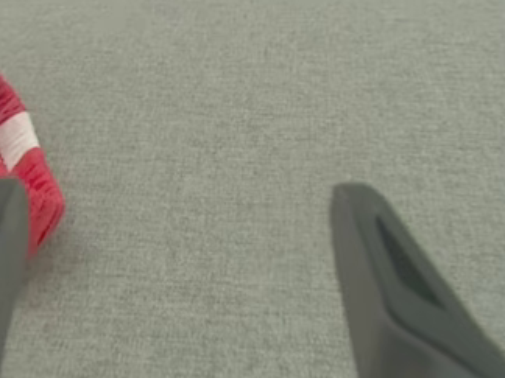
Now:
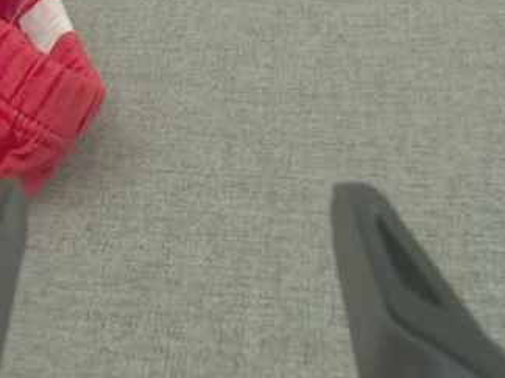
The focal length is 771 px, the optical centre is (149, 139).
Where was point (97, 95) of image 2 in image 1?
[57, 206]
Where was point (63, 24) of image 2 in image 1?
[29, 139]
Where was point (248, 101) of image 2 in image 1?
[192, 210]
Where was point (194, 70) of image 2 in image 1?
[144, 180]
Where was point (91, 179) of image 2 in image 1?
[49, 283]
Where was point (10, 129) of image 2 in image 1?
out of view
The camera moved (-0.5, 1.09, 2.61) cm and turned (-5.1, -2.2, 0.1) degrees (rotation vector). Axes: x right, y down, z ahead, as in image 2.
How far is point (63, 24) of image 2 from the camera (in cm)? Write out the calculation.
In image 1: (29, 139)
Lens distortion: small
Without the rotation = (29, 139) rotated by (5.1, 2.2, -0.1) degrees = (59, 71)
Shift in y = 71 - 24 = 47 px
Pixels from centre = 71 - 139 = -68 px
Depth = (focal length * move down - pixels from centre * move ahead) / shift = (771 * 1.09 - (-68) * 2.61) / 47 = (840.39 - (-177.48)) / 47 = 1017.87 / 47 = 21.7 cm
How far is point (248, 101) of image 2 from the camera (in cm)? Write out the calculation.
In image 1: (192, 210)
Lens distortion: small
Without the rotation = (192, 210) rotated by (5.1, 2.2, -0.1) degrees = (222, 141)
Shift in y = 141 - 101 = 40 px
Pixels from centre = 141 - 139 = 2 px
Depth = (focal length * move down - pixels from centre * move ahead) / shift = (771 * 1.09 - 2 * 2.61) / 40 = (840.39 - 5.22) / 40 = 835.17 / 40 = 20.9 cm
